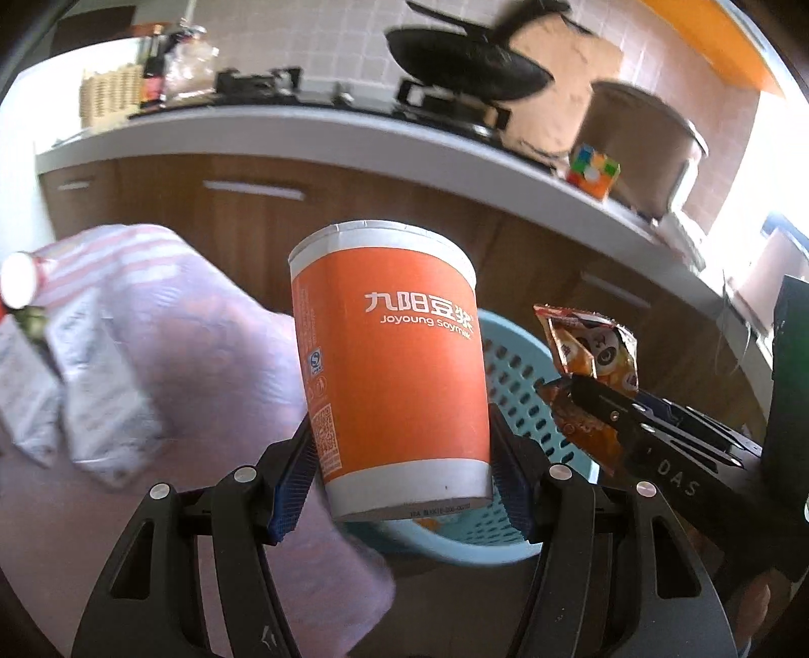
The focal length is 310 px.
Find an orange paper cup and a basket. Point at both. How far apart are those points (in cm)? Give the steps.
Orange paper cup: pixel (392, 370), depth: about 8.5 cm
Basket: pixel (516, 385), depth: about 37.3 cm
Gap in the image plane: about 15.3 cm
Depth gap = 37.3 - 8.5 = 28.8 cm
Straight-line distance = sqrt(gap in the image plane^2 + depth gap^2) = sqrt(15.3^2 + 28.8^2) = 32.6 cm
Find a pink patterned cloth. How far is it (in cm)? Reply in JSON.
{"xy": [192, 365], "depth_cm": 16.7}
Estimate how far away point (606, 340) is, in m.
0.156
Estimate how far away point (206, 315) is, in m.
0.197
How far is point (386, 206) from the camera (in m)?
0.328
